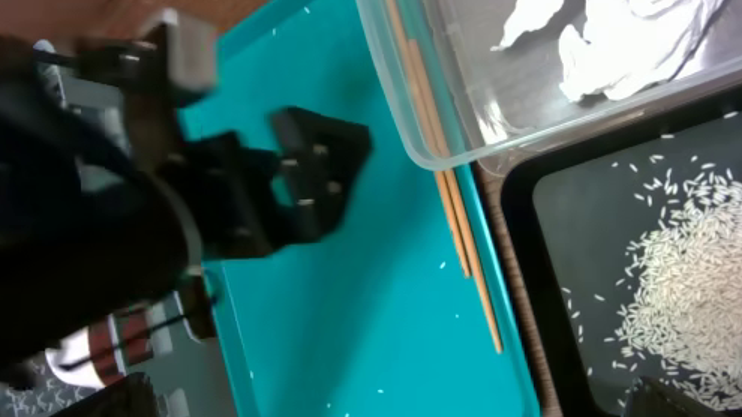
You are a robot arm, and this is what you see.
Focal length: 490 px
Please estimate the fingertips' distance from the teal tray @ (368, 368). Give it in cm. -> Around 33.2 cm
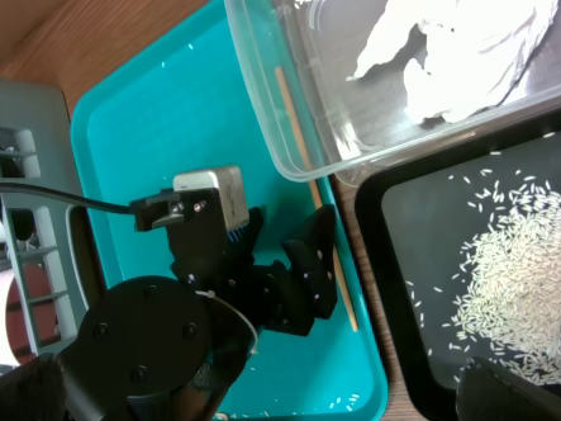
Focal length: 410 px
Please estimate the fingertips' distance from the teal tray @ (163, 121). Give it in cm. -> Around 39.4 cm
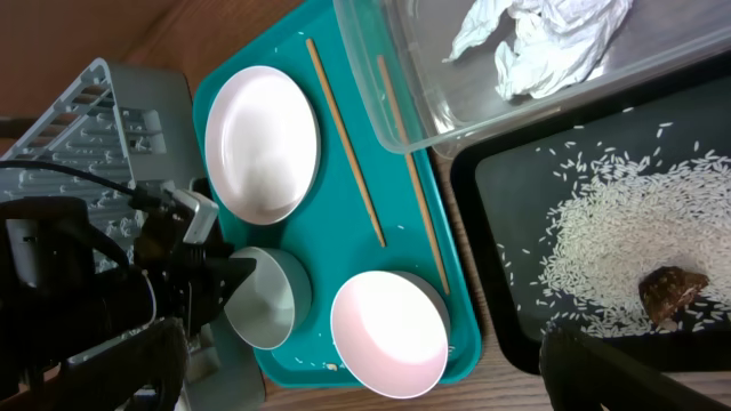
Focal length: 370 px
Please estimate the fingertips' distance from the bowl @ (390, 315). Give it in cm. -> Around 29.4 cm
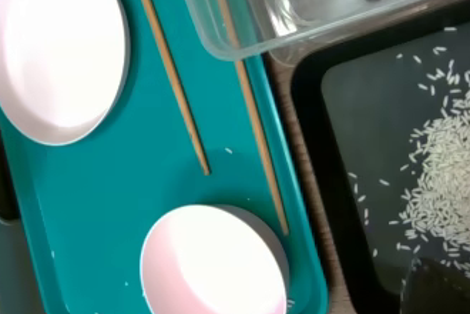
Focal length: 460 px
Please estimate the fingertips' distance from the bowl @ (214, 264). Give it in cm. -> Around 29.8 cm
